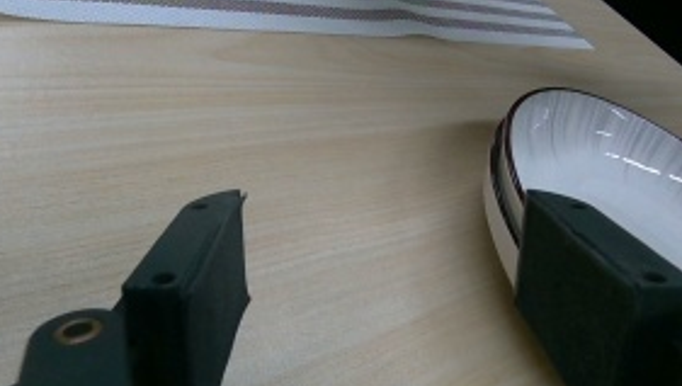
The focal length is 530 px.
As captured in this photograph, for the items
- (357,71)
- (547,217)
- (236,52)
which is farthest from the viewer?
(357,71)

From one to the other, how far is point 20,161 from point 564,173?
0.726 feet

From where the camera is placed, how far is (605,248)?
78mm

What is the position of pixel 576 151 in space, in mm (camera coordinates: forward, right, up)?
(254, 114, 20)

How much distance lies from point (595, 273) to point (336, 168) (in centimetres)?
13.2

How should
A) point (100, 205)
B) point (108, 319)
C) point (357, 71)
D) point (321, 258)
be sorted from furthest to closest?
1. point (357, 71)
2. point (321, 258)
3. point (100, 205)
4. point (108, 319)

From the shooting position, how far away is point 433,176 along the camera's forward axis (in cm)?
22.5

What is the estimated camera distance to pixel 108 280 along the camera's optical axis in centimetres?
13.3

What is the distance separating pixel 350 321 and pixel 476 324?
0.049 metres

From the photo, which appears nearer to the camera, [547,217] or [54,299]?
[547,217]

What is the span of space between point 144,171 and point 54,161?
0.025 meters

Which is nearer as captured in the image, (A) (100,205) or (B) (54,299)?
(B) (54,299)

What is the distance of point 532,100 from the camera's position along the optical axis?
0.717 feet

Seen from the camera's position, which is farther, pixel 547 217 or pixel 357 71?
pixel 357 71

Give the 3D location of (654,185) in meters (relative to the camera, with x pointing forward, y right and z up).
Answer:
(0.263, 0.158, 0.004)

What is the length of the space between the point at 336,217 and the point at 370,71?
4.10 inches

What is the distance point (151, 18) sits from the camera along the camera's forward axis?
21.3 centimetres

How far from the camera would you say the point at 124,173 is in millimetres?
158

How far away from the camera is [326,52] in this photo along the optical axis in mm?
255

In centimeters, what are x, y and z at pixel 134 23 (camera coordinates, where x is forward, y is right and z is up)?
(20.7, -8.1, 6.7)

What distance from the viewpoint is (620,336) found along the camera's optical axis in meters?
0.071

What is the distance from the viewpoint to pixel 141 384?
0.228 ft
